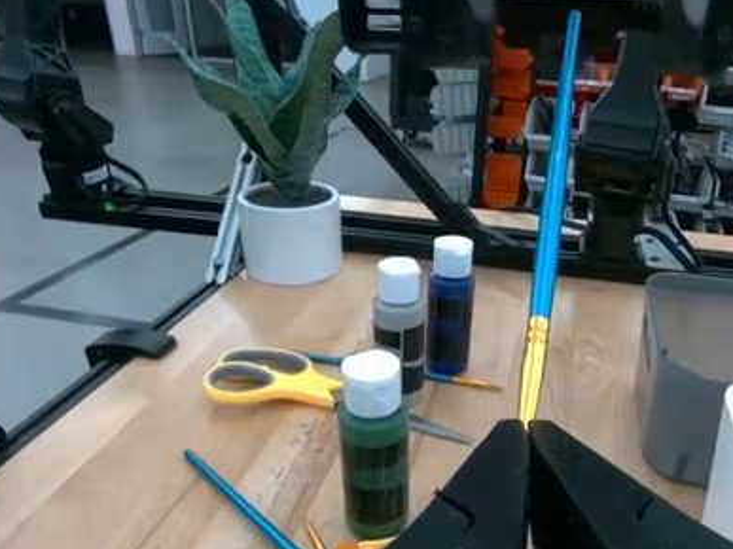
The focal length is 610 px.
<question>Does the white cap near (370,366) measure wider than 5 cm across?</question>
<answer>no</answer>
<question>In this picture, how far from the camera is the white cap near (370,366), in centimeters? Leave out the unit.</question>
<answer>27.9</answer>
